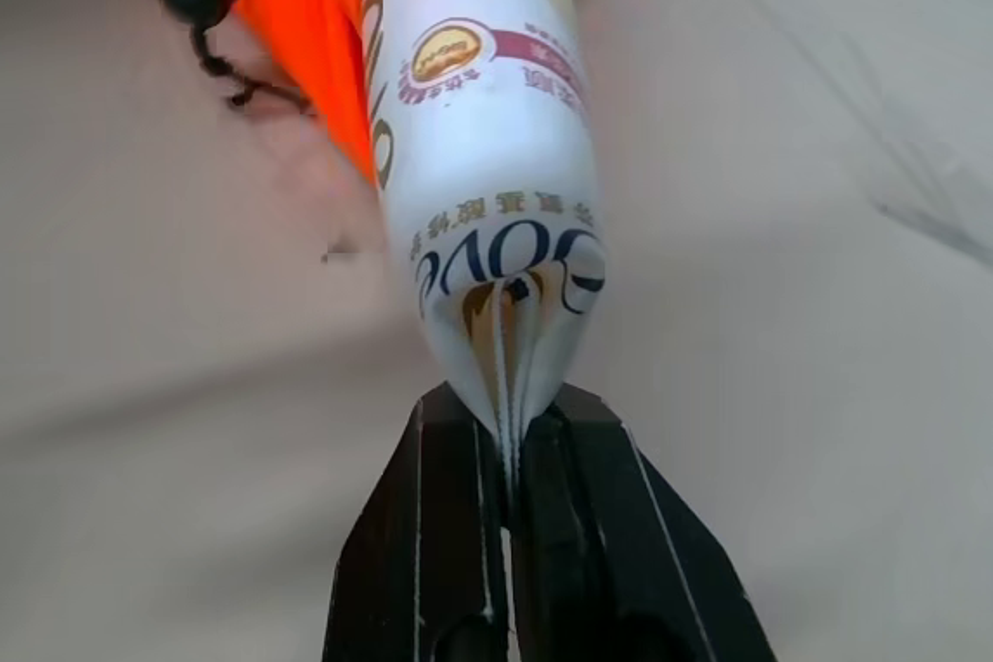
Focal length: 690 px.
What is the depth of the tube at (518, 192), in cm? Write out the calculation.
Real size ~ 2.8 cm
Opposite edges: (384, 208), (596, 183)
Size in the image = sqrt((596 - 384)**2 + (208 - 183)**2) = 213 px
Depth = focal length * real size / size in the image = 690 * 2.8 / 213 = 9.1 cm
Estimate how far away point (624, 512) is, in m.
0.066
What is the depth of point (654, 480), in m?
0.070
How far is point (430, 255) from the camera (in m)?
0.081
